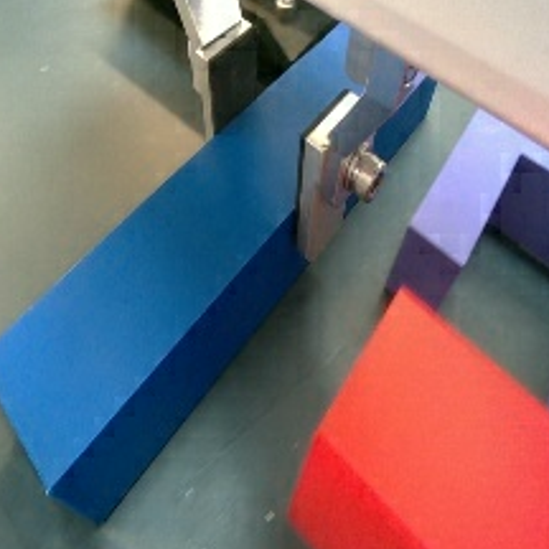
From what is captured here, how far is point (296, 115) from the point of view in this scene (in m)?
0.160

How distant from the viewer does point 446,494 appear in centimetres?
6.6

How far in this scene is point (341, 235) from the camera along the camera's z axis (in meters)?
0.172

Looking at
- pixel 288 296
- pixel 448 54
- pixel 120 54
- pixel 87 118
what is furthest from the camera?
pixel 120 54

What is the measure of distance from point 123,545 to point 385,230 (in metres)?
0.134

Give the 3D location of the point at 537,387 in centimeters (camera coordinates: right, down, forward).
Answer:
(9.5, 3.1, 14.8)

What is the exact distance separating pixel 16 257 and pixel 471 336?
0.184m

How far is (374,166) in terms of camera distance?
0.126 m

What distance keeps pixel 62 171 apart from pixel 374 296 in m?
0.147

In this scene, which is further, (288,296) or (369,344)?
(288,296)

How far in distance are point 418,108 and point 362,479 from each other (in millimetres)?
165

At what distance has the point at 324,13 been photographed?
230mm

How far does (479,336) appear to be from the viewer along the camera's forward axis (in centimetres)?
15.6

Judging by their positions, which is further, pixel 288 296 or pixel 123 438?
pixel 288 296

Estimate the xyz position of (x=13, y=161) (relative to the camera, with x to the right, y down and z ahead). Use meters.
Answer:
(-0.124, -0.041, 0.180)

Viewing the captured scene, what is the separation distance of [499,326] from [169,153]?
15.2cm

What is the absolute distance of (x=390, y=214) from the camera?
0.179m

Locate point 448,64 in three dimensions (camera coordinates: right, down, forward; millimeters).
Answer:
(27, -24, 63)

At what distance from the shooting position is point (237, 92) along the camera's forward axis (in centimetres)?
15.5

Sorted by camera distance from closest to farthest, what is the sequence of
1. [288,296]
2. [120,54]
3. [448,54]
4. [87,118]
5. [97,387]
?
[448,54], [97,387], [288,296], [87,118], [120,54]

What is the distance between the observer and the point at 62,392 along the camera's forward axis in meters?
0.107

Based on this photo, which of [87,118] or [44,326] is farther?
[87,118]
